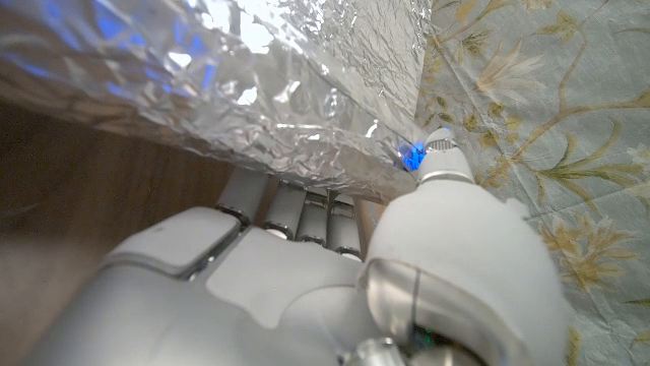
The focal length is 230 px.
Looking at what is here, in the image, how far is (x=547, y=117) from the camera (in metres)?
0.38

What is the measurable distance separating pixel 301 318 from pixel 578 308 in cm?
49.3

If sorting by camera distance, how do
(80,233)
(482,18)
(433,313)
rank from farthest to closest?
(482,18), (80,233), (433,313)

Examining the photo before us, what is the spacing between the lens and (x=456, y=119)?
0.49m

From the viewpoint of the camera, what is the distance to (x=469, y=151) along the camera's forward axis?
1.515 ft

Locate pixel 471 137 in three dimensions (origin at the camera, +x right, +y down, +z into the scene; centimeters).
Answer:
(29.1, -10.0, 46.1)

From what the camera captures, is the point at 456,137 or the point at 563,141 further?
the point at 456,137

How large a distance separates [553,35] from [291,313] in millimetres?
583

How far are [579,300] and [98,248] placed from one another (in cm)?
54.8

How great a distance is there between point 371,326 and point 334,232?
0.06m

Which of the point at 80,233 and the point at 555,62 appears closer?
the point at 80,233

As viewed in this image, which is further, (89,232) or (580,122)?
(580,122)

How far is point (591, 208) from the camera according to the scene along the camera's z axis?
34.1 cm

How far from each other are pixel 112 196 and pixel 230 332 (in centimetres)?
10.3

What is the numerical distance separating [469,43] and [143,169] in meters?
0.61

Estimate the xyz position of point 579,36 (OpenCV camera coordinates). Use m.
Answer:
(0.404, -0.231, 0.365)

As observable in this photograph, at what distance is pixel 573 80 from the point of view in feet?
1.20

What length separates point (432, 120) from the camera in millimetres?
525

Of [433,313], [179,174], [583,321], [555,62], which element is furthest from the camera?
[555,62]

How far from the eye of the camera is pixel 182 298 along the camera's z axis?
52mm

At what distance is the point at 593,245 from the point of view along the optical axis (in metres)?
0.34

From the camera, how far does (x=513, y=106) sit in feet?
1.37

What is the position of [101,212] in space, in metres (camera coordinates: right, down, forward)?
(-0.103, 0.009, 0.102)
